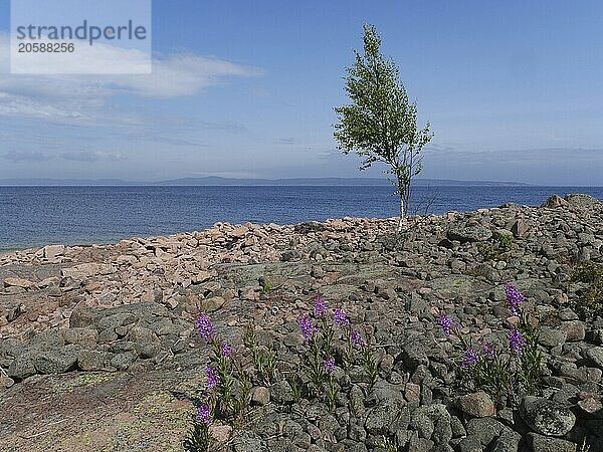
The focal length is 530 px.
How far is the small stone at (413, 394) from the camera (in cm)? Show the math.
Edge pixels: (412, 383), (412, 404)
Real size: about 20.5 cm
Size in the image = 404 - 383 = 21 px
Distance from the camera = focal length * real size / size in the image = 530 * 20.5 / 21 = 517.4 cm
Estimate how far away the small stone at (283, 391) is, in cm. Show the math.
Edge pixels: (283, 380), (283, 404)
Real size: about 23.6 cm
Size in the image = 404 - 380 = 24 px
Distance from the camera = focal length * real size / size in the image = 530 * 23.6 / 24 = 521.2 cm
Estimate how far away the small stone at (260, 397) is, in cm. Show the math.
Edge pixels: (260, 386), (260, 405)
Real size: about 18.7 cm
Size in the image = 405 - 386 = 19 px
Distance from the camera = focal length * real size / size in the image = 530 * 18.7 / 19 = 521.6 cm
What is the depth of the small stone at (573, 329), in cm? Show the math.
Edge pixels: (560, 327), (585, 327)
Real size: about 29.3 cm
Size in the image = 585 - 560 = 25 px
Distance from the camera = focal length * real size / size in the image = 530 * 29.3 / 25 = 621.2 cm
